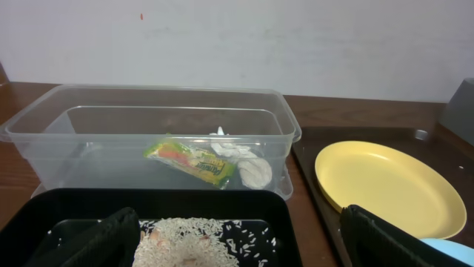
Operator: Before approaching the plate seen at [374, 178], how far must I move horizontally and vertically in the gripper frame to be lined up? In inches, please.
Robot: 8.0 in to the right; 5.7 in down.
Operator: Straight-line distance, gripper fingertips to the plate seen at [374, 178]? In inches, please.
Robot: Around 13.1 in.
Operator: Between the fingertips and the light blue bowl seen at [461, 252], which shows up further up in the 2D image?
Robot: The fingertips.
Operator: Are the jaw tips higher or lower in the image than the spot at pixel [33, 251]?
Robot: Higher.
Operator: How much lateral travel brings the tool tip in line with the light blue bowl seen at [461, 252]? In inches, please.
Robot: 8.0 in to the right.
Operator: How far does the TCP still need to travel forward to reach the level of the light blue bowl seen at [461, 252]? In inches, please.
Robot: Around 3.1 in.
